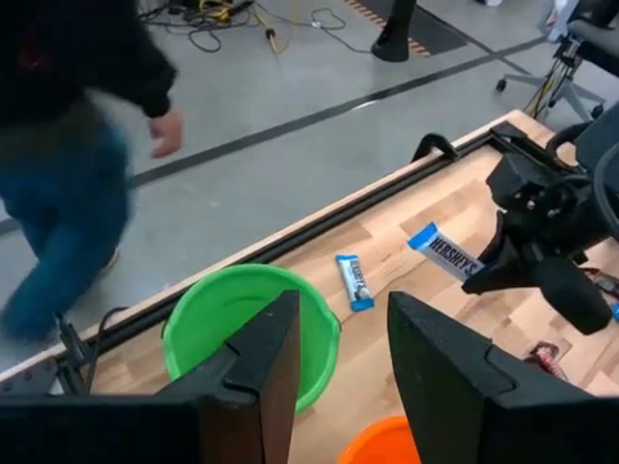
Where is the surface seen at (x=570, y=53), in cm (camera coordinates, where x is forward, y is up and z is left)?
(105.6, 45.3, -66.2)

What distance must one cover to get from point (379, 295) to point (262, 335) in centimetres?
55.3

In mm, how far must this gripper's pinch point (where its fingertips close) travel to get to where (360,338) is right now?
477

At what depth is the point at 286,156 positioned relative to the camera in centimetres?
205.3

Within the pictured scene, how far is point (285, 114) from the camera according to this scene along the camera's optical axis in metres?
2.271

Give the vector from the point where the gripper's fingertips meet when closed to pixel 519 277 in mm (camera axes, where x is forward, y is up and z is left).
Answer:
(272, -22, -182)

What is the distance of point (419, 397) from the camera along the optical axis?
0.275ft

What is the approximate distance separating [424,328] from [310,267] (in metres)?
0.548

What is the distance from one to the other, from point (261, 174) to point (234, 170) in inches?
4.96

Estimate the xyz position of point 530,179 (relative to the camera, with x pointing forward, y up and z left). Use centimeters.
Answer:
(32.7, 4.1, -17.4)

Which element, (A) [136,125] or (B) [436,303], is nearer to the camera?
(B) [436,303]

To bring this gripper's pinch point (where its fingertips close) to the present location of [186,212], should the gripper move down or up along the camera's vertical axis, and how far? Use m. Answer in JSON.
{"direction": "up", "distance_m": 0.103}

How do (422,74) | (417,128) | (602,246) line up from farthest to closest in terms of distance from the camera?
(422,74)
(417,128)
(602,246)

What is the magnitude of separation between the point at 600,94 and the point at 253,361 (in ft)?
10.852

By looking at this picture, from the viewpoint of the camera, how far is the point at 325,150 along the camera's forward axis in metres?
2.118

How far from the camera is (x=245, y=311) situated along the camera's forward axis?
493mm

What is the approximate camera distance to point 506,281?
0.392 metres

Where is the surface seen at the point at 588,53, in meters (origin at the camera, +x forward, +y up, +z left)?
(0.997, 0.428, -0.669)

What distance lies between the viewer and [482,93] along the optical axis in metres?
2.671

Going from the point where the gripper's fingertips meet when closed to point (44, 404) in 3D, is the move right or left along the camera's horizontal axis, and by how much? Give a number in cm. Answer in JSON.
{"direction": "left", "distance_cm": 3.2}

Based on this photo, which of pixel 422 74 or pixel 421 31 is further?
pixel 421 31

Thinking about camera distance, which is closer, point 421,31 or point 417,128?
point 417,128

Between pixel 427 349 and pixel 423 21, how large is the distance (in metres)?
3.678

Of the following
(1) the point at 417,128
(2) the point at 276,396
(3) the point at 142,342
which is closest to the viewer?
(2) the point at 276,396

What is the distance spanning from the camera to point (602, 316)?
0.311 metres

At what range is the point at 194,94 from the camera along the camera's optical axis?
2.275 m

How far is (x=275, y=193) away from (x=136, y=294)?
72.8 cm
